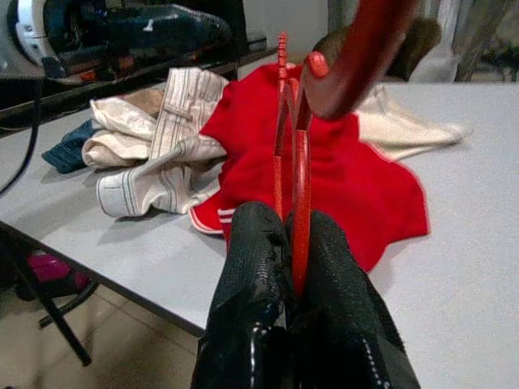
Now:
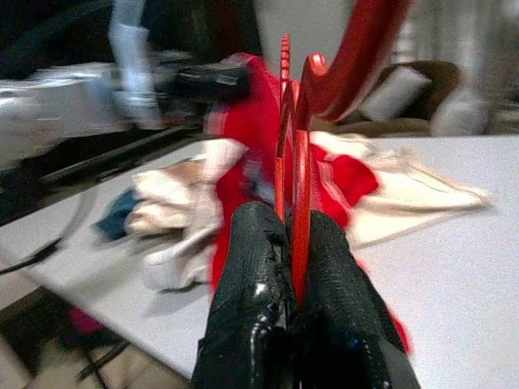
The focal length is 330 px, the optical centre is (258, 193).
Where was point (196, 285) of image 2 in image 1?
[158, 212]
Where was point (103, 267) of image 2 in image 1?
[55, 198]
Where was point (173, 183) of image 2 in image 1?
[136, 111]
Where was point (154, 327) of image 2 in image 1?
[110, 253]
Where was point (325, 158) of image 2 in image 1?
hidden
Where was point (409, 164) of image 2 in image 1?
[386, 104]
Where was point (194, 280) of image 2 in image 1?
[153, 206]
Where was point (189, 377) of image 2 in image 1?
[147, 299]
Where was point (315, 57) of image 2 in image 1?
on the gripper
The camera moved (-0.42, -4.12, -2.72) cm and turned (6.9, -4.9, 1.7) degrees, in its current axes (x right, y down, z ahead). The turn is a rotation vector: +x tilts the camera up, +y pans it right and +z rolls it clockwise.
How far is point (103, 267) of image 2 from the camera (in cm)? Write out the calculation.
In image 1: (55, 198)
Lens distortion: small
Corrected for the turn = (55, 198) rotated by (-6.9, 4.9, -1.7) degrees = (91, 242)
Disparity in y = 242 - 267 = -25 px
Pixels from centre = 242 - 193 = 49 px
Depth = (focal length * move down - pixels from centre * move ahead) / disparity = (330 * (-4.12) - 49 * (-2.72)) / (-25) = (-1359.6 - (-133.28)) / (-25) = -1226.32 / (-25) = 49.1 cm
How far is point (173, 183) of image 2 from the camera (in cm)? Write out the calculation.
In image 1: (136, 111)
Lens distortion: small
Corrected for the turn = (136, 111) rotated by (-6.9, 4.9, -1.7) degrees = (168, 157)
Disparity in y = 157 - 183 = -26 px
Pixels from centre = 157 - 193 = -36 px
Depth = (focal length * move down - pixels from centre * move ahead) / disparity = (330 * (-4.12) - (-36) * (-2.72)) / (-26) = (-1359.6 - 97.92) / (-26) = -1457.52 / (-26) = 56.1 cm
